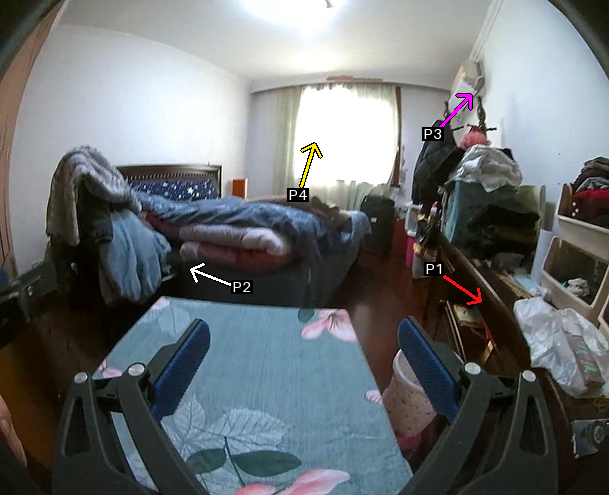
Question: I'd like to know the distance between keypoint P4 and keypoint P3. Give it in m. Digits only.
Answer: 2.29

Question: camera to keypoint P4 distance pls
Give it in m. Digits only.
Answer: 3.21

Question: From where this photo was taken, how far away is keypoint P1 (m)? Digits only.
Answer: 0.59

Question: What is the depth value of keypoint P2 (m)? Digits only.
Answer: 0.99

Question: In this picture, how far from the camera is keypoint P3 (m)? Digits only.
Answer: 1.49

